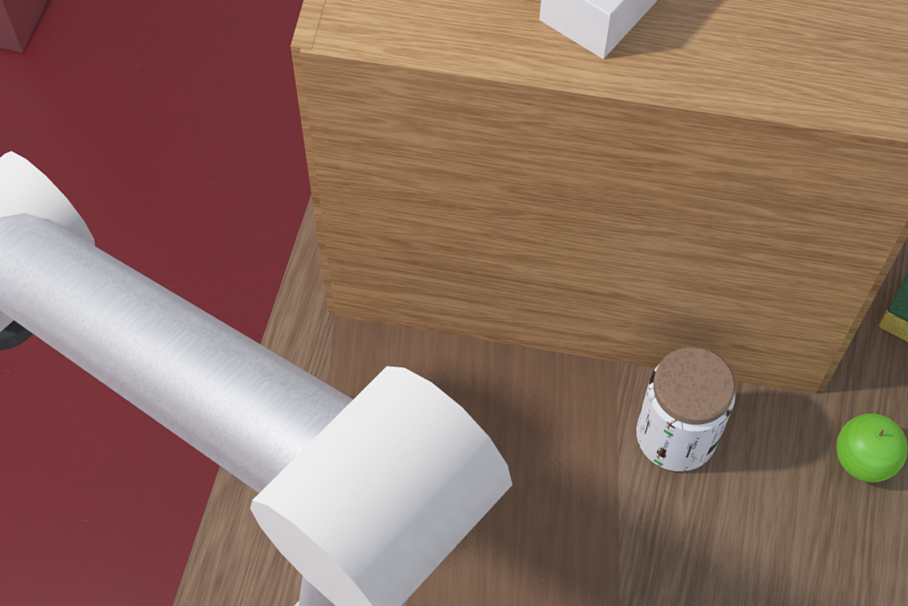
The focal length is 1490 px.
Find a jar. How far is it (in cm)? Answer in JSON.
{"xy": [686, 409], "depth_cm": 130.0}
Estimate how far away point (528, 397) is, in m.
1.437
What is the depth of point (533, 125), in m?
1.135
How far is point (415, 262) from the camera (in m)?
1.355
